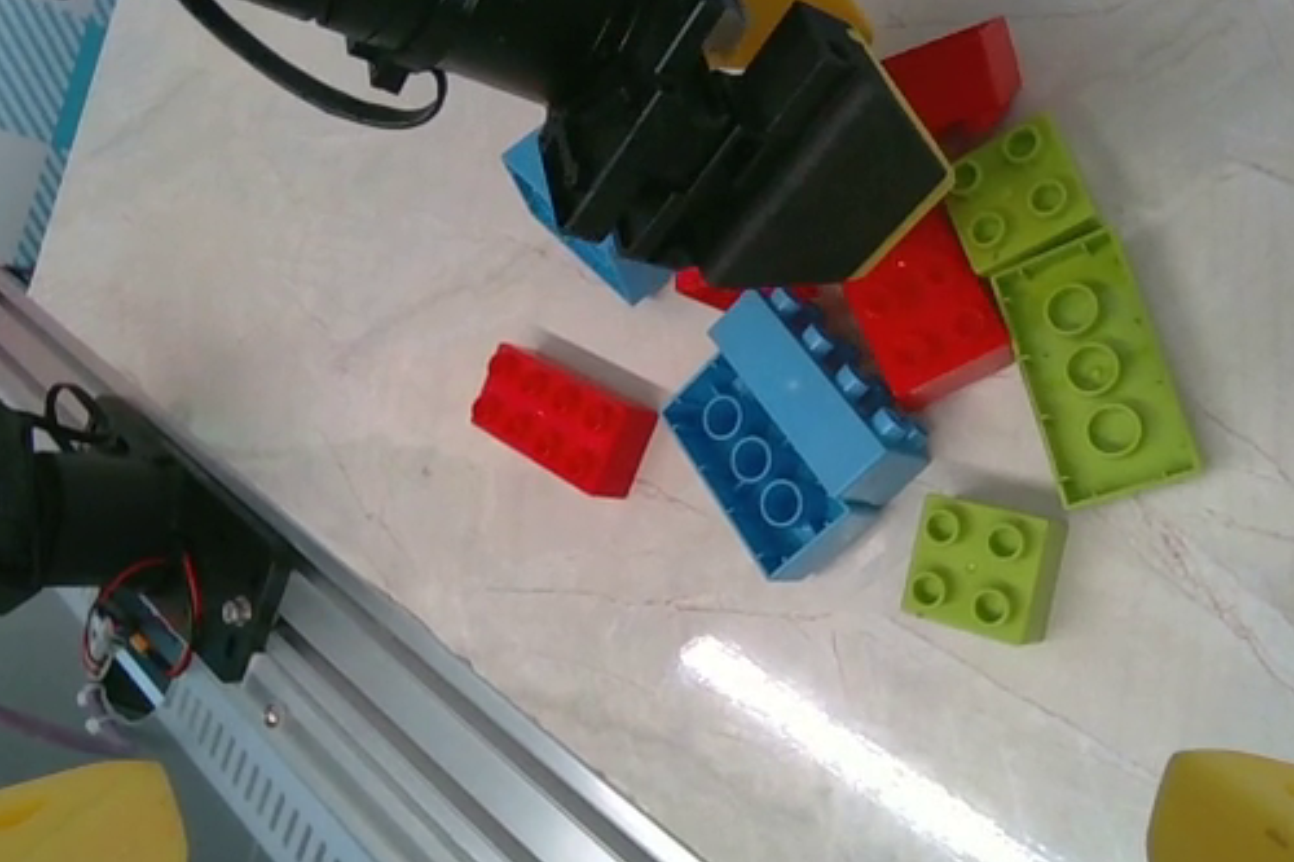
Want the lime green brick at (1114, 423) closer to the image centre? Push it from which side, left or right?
right
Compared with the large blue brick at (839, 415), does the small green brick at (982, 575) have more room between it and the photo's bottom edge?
no
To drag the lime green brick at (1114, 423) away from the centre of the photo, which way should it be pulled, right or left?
right
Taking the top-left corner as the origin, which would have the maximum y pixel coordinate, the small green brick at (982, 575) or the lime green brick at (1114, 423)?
the small green brick
